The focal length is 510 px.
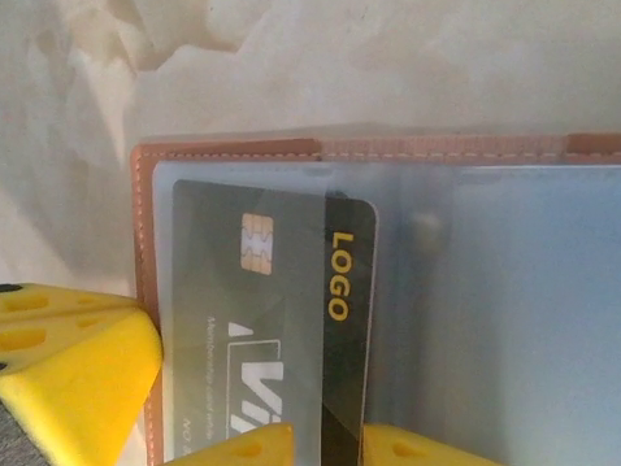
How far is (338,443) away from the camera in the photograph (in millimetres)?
93

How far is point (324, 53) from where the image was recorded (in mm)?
98

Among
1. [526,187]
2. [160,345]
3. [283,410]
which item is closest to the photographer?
[526,187]

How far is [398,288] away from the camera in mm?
87

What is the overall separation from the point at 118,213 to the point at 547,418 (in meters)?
0.116

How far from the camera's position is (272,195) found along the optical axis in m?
0.099

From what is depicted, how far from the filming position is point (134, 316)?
12.1cm

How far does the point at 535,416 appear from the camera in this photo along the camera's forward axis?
0.076 m

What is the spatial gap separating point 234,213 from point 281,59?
0.106ft

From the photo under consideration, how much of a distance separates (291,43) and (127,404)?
0.280 ft

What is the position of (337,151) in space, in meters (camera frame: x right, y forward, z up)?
(0.005, 0.099, 0.016)

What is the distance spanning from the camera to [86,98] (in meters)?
0.144

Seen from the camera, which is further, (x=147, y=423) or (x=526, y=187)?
(x=147, y=423)

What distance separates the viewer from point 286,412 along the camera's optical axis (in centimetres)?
10.0

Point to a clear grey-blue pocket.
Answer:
[559,304]

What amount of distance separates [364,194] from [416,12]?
31 millimetres

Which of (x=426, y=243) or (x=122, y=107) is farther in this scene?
(x=122, y=107)

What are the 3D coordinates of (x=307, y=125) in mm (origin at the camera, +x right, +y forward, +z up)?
(-1, 102, 21)
